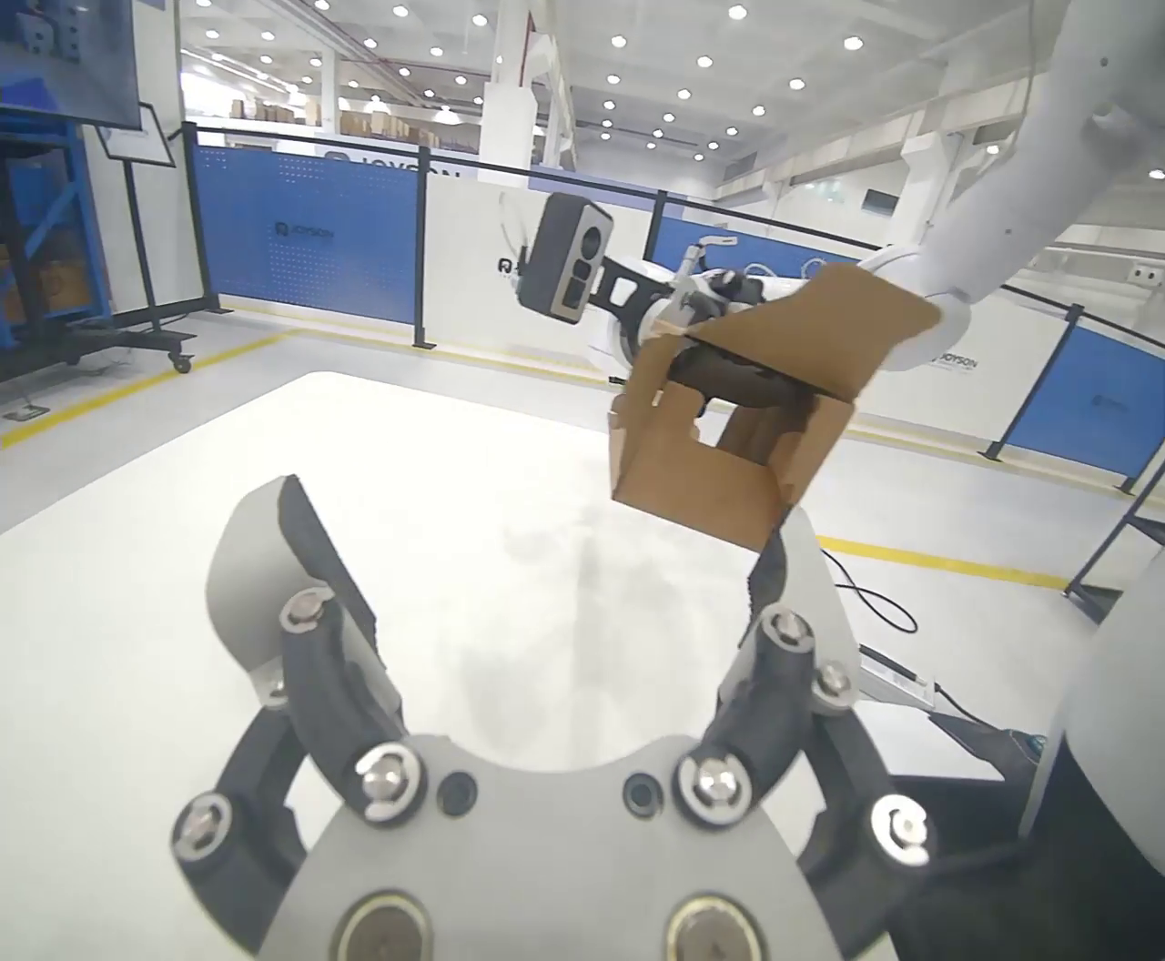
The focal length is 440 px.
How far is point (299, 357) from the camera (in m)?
2.51
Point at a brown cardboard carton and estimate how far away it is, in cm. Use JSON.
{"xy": [826, 335], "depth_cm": 14.3}
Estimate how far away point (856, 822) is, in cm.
6.2
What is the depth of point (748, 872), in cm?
4.9
